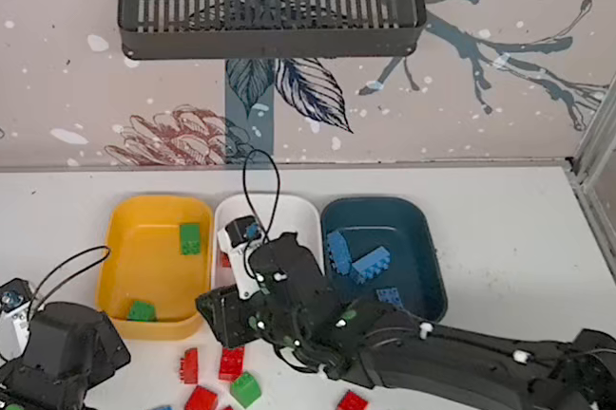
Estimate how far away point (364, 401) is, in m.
0.924
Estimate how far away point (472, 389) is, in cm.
56.1
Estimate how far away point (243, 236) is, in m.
0.799
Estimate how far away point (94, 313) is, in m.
0.681
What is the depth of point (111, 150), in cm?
125.4
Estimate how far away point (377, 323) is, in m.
0.662
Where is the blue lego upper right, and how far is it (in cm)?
(340, 252), 107.2 cm
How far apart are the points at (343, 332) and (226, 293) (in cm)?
16.1
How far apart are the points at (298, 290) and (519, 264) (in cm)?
56.9
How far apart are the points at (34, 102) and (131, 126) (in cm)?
16.9
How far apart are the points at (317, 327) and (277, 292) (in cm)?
5.5
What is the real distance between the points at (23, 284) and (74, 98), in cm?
50.2
